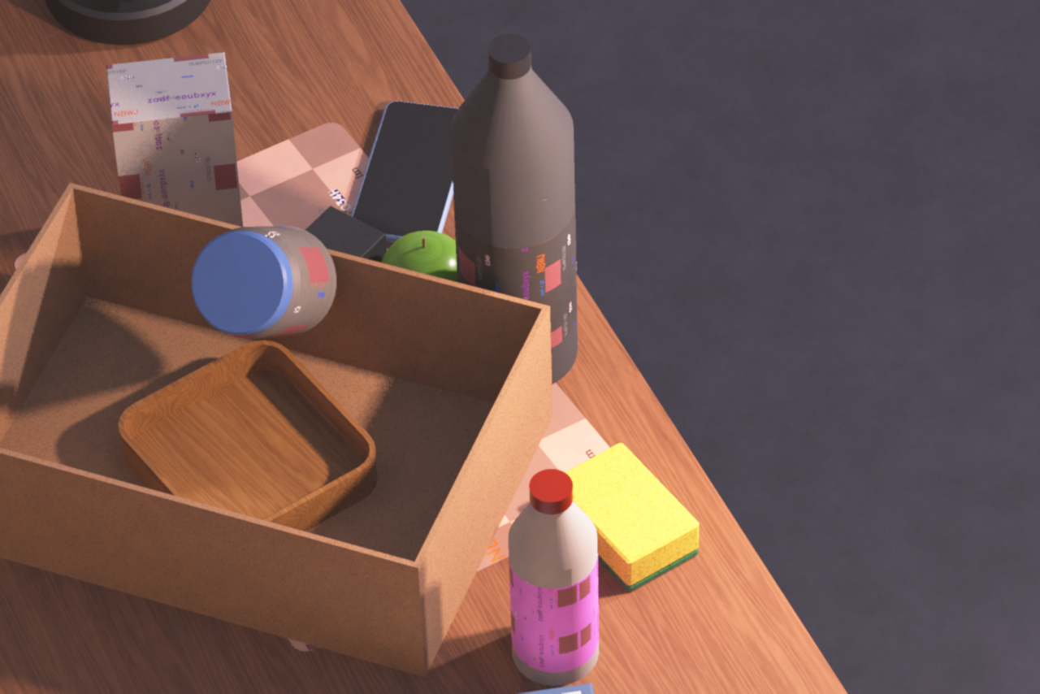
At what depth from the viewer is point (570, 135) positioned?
123.89 inches

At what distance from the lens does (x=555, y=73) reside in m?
4.685

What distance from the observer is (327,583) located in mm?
3078

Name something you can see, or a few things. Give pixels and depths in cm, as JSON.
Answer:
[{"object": "bottle", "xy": [517, 193], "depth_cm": 314.1}, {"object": "tray", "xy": [251, 440], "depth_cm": 326.2}]

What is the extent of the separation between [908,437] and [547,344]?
1.176 meters

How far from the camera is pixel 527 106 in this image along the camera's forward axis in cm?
311.3

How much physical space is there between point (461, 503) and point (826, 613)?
1145 millimetres

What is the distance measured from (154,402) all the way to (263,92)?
14.33 inches

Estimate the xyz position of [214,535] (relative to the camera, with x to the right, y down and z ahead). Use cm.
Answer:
(-21.3, 13.1, 308.5)

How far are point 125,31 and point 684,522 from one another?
0.691m

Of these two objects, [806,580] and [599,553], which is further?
[806,580]

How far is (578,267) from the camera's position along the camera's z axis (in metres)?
4.492

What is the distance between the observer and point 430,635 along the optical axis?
3102 millimetres

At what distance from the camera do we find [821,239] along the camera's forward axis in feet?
14.801

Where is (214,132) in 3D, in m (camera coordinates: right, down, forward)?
(-0.228, -0.160, 3.292)

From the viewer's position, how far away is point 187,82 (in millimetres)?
3300

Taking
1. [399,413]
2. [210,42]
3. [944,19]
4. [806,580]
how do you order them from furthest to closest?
[944,19] > [806,580] > [210,42] > [399,413]

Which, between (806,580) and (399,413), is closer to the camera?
(399,413)
